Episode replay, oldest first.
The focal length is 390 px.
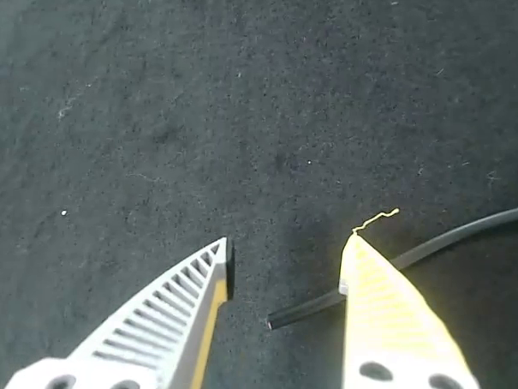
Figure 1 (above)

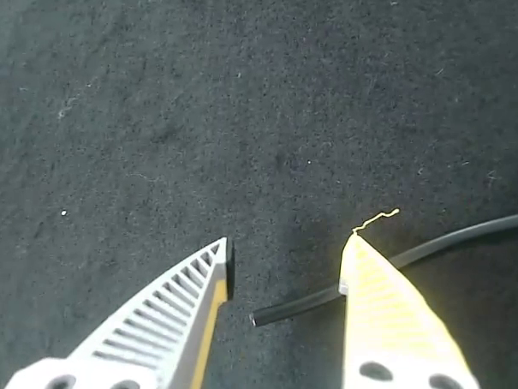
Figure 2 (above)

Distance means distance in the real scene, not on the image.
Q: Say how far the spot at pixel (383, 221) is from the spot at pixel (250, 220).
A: 2.1 in
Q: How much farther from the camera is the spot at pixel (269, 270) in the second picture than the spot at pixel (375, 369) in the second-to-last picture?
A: 3.3 in
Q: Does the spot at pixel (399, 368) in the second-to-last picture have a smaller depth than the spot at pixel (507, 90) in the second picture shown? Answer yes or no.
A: yes
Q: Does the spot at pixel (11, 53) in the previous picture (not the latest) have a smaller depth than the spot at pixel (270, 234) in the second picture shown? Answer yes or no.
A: no
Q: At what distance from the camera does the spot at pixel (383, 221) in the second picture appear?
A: 6.1 in
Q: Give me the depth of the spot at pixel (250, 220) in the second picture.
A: 6.5 in
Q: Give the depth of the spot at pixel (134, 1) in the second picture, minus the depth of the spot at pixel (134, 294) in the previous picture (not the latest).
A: 1.1 in
